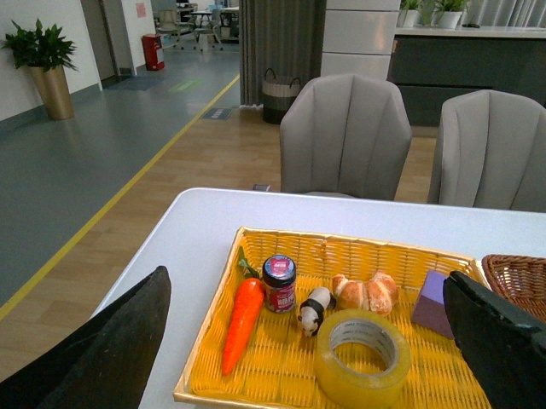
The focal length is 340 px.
**Question:** which direction should the gripper slide sideways so it gets farther from the tape?
**Answer:** Left

**Question:** In this gripper-camera shot, is the yellow tray at pixel (x=274, y=375) positioned within 18 cm of the fingertips, measured point to point? Answer yes or no.
**Answer:** No

